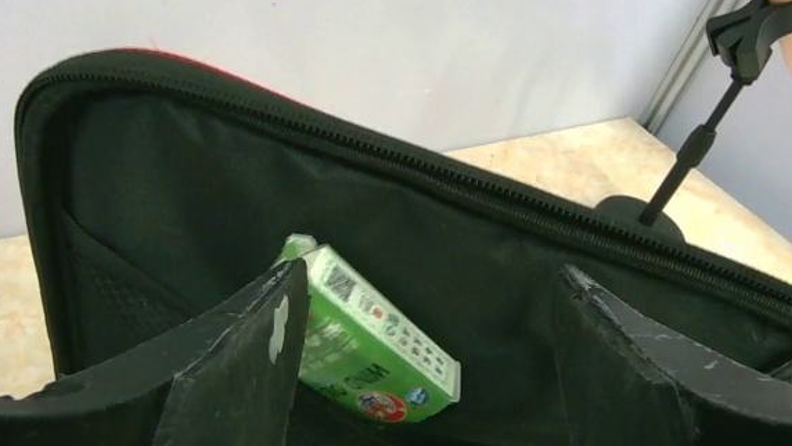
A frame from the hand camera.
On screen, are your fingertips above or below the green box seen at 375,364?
above
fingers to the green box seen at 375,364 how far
0.029 m
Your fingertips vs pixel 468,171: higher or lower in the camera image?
lower
